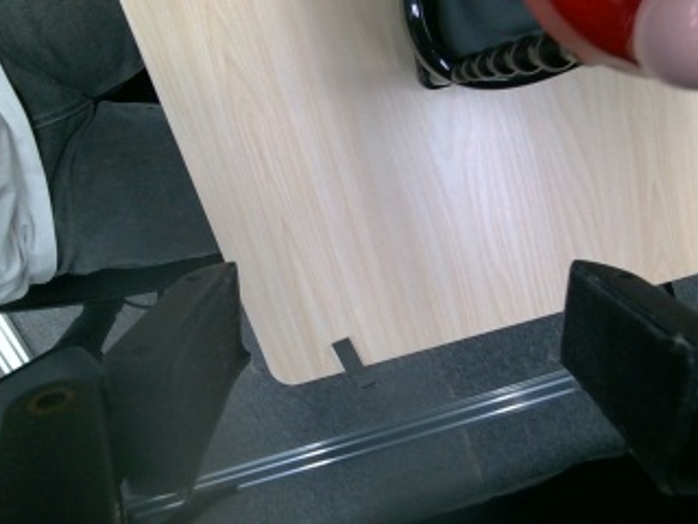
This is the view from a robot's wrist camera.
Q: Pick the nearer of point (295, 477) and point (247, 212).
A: point (247, 212)
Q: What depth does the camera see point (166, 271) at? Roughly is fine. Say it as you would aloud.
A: sixty-three centimetres
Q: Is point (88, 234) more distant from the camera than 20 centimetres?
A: yep
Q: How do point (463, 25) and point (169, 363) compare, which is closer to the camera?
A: point (169, 363)
